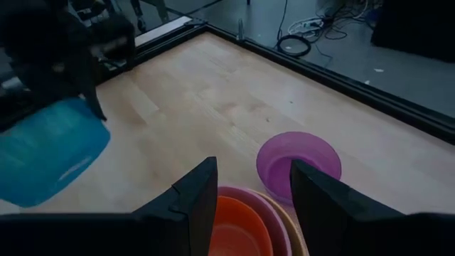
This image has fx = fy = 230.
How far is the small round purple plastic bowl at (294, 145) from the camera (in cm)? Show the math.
Physical span ~ 11.6 cm
Opposite edges: (262, 181), (329, 145)
Span in pixels = sqrt((329 - 262)**2 + (181 - 145)**2) = 76 px
Depth = focal length * physical span / span in pixels = 230 * 11.6 / 76 = 35.1 cm
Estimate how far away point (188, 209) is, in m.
0.063
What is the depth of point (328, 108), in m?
0.462
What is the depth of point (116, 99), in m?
0.586
